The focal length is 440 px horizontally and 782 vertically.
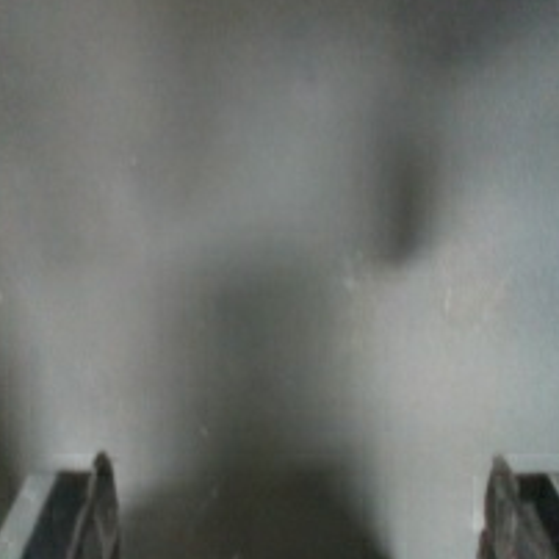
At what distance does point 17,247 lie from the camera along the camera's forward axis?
10.2 cm

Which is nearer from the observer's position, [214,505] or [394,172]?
[394,172]

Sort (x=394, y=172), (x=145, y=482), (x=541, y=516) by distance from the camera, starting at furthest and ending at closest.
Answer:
(x=145, y=482) → (x=394, y=172) → (x=541, y=516)

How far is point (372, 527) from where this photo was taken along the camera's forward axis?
127 millimetres

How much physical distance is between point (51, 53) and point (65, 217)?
0.02 meters

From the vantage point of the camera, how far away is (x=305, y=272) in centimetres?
10.5

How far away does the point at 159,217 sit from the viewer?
101mm

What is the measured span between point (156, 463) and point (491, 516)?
0.267 ft

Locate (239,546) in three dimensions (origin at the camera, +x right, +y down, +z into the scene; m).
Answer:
(-0.012, 0.044, 0.127)

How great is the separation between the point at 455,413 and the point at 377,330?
0.087 feet

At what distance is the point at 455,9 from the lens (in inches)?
3.58

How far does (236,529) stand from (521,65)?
0.10 m

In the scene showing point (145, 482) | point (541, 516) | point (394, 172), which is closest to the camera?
point (541, 516)

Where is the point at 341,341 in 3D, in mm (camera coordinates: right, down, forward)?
(16, 9, 110)

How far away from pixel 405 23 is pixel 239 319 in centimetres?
5.4

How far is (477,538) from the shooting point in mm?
128

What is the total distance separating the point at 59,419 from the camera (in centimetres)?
11.4

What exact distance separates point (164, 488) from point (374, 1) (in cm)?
8.8

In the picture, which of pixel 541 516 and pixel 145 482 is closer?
pixel 541 516

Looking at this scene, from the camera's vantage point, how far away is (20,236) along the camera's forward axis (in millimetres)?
101

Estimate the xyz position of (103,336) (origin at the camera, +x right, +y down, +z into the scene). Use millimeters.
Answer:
(-43, 8, 108)

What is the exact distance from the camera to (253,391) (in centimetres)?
11.4
